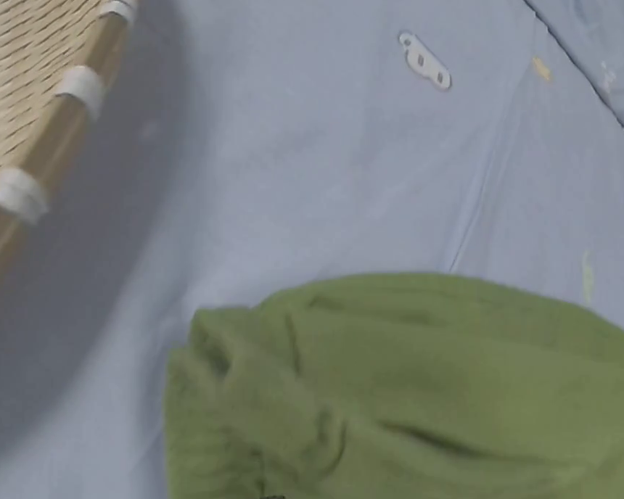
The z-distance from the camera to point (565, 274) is 27 centimetres.
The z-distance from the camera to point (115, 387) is 14 centimetres.
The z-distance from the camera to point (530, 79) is 33 centimetres.
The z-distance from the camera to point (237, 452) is 12 centimetres.
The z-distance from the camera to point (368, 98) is 23 centimetres.
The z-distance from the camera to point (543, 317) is 24 centimetres.
